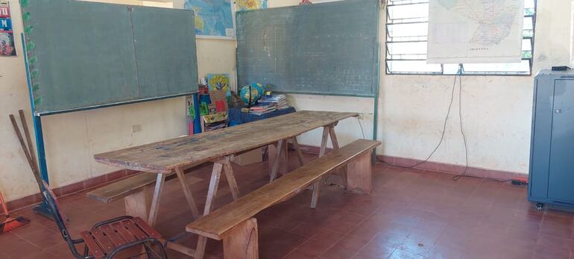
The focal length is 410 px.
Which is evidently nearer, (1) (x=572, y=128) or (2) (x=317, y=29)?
(1) (x=572, y=128)

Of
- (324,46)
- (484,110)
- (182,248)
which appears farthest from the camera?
(324,46)

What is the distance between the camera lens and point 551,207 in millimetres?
3557

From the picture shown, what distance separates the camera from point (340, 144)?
5461mm

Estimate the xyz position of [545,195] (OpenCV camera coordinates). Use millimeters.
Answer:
(2193, 557, 3479)

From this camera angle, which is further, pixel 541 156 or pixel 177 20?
pixel 177 20

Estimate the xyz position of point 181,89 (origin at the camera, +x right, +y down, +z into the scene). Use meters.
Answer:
(-1.22, -0.46, 4.72)

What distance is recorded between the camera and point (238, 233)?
2398 mm

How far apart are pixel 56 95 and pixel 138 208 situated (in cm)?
146

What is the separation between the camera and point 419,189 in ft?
13.5

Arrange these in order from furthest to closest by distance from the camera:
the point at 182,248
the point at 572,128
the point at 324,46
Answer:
the point at 324,46 → the point at 572,128 → the point at 182,248

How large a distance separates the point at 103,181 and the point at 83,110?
96 centimetres

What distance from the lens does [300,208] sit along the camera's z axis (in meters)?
3.67

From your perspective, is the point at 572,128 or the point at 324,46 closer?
the point at 572,128

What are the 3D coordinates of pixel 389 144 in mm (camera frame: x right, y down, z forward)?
(1256, 183, 5020)

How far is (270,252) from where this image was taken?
2887 millimetres

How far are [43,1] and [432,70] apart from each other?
3.85 meters

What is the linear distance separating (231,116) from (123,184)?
2492 millimetres

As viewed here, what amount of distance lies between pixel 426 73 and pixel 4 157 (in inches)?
168

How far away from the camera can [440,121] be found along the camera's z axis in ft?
15.1

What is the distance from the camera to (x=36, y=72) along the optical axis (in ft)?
11.0

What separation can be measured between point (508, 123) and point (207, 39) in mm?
3636

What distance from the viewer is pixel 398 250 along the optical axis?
113 inches
